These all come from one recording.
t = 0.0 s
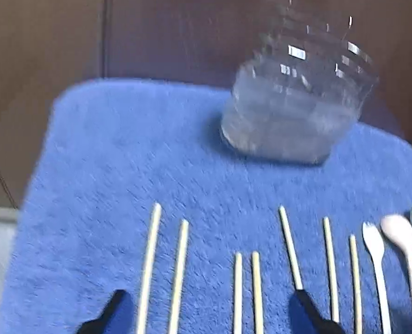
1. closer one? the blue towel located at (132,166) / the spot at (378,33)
the blue towel located at (132,166)
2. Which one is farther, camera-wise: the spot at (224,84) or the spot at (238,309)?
the spot at (224,84)
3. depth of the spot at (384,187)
0.338 metres
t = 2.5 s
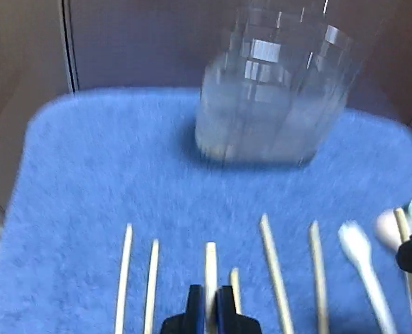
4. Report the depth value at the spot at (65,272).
0.194 metres
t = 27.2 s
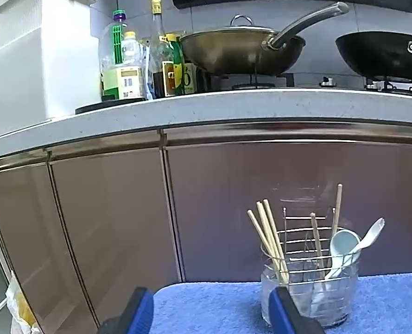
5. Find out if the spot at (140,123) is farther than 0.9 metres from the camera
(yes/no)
no
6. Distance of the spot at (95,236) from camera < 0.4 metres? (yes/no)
no
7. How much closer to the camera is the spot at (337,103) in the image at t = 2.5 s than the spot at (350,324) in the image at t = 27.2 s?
0.095 metres
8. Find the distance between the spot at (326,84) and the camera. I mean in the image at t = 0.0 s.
0.246 metres
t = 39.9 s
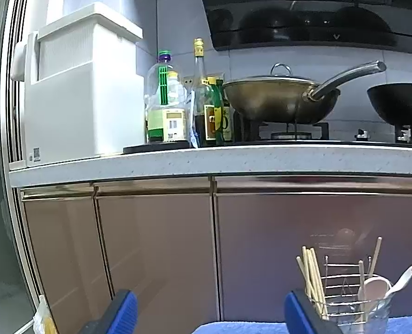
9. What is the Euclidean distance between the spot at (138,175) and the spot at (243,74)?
0.662 metres
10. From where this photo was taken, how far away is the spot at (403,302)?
0.415 metres
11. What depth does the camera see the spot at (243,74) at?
1.015 metres
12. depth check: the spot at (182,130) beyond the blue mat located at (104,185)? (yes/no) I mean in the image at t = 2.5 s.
yes
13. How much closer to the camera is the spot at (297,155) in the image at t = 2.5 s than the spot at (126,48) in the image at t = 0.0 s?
0.047 metres
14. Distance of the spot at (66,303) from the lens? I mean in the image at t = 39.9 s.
0.632 metres
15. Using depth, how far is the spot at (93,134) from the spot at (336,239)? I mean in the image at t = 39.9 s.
0.507 metres
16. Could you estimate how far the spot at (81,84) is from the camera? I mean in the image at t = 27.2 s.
0.603 metres
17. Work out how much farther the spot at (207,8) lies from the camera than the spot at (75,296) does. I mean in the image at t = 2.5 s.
0.107 metres
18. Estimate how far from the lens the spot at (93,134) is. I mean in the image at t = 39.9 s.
0.555 metres
